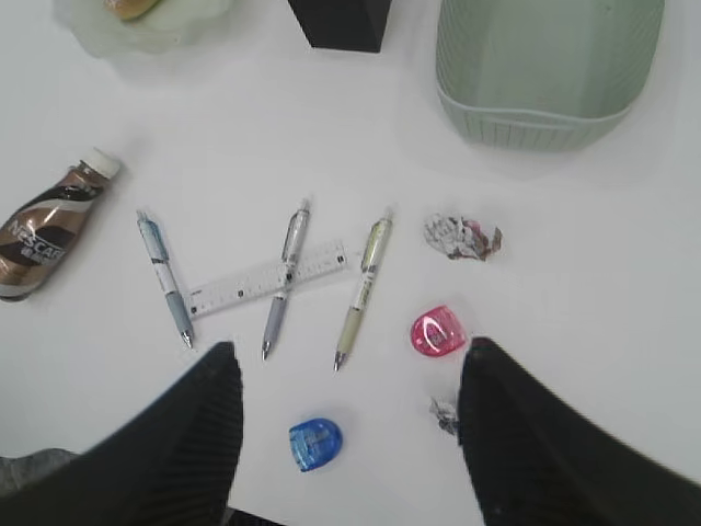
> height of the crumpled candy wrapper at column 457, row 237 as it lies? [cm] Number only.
2.7
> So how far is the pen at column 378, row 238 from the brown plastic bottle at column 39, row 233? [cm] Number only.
31.3
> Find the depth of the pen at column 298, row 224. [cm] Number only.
48.8
